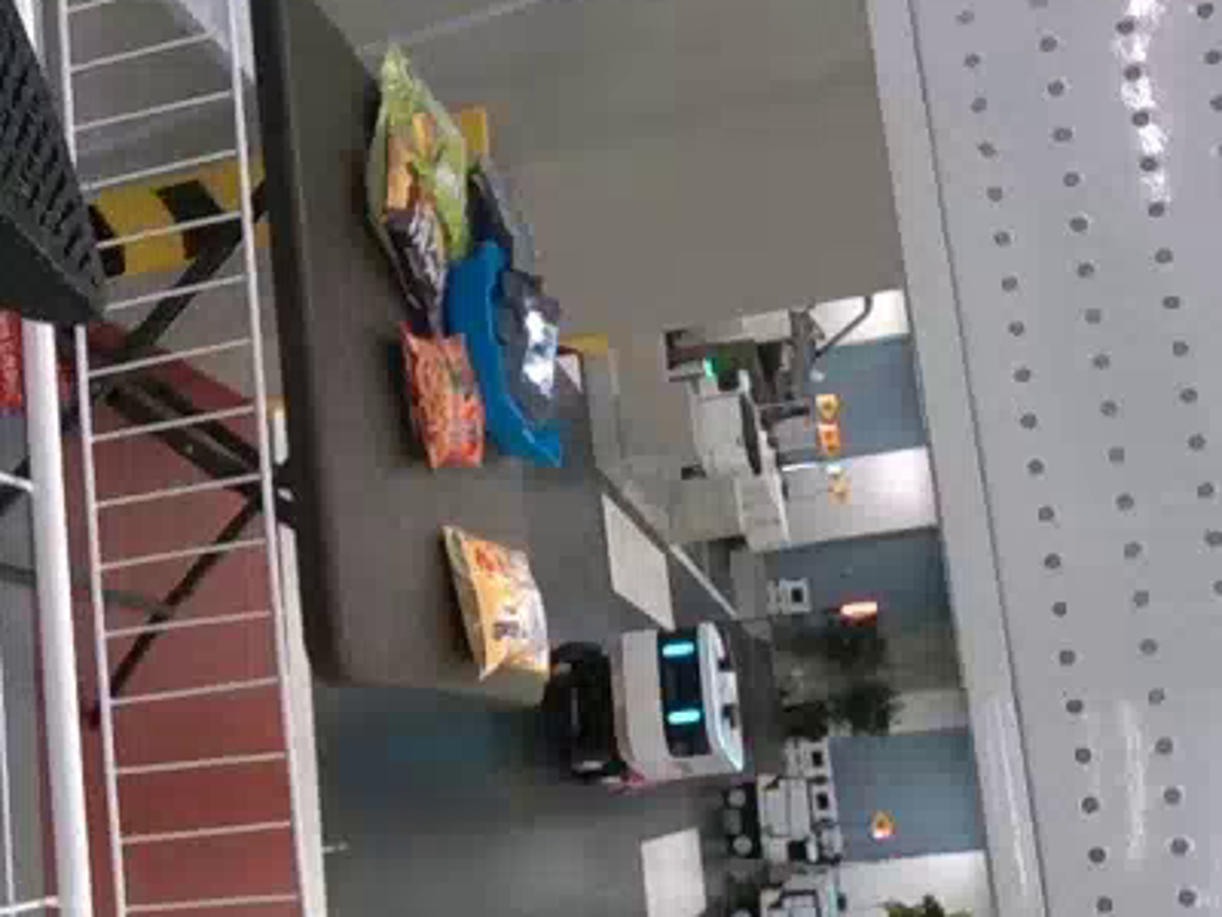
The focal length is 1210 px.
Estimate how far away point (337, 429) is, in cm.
122.9
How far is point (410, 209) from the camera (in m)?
1.394
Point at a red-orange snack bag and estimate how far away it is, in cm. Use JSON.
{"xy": [444, 395], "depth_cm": 143.7}
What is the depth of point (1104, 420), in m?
0.391
